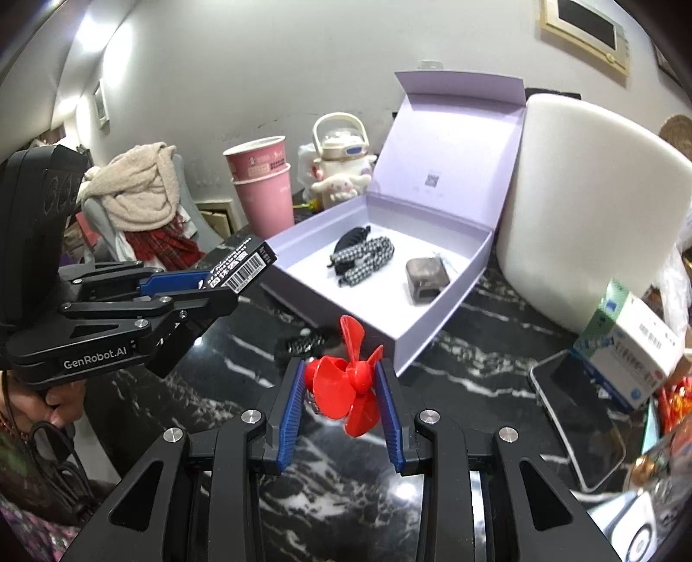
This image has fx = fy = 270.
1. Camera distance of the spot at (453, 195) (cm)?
33.1
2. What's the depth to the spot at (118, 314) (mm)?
98
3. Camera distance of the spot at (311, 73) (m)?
0.526
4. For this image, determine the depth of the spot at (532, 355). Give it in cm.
22.1
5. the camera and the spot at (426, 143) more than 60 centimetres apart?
No.
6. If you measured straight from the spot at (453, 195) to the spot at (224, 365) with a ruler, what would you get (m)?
0.362
